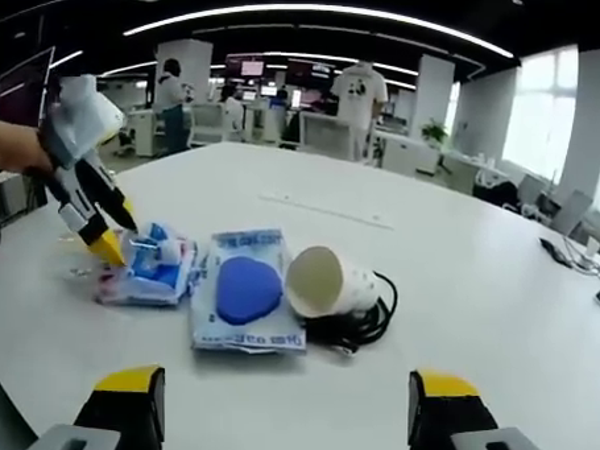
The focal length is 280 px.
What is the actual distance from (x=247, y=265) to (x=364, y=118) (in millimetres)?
2560

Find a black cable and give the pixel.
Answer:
(368, 317)

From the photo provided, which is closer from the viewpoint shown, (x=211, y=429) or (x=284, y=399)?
(x=211, y=429)

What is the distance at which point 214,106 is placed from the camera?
8.989 ft

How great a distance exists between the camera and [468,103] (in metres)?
4.880

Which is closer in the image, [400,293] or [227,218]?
[400,293]

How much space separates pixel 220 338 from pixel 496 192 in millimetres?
2632

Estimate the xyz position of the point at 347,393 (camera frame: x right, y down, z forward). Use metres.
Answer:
(0.044, 0.146, 0.208)

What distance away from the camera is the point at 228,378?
207 millimetres

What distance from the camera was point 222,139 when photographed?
9.289 ft

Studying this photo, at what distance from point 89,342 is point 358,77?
2.820m

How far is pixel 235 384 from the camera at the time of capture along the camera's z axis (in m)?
0.202

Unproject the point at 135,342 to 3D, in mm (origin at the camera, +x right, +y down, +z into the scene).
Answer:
(-159, 111, 217)

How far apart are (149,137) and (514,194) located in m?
4.705

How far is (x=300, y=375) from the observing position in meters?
0.222

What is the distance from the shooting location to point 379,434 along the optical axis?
0.171 metres

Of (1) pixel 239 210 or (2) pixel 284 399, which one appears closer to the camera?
(2) pixel 284 399

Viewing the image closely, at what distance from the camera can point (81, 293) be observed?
255mm
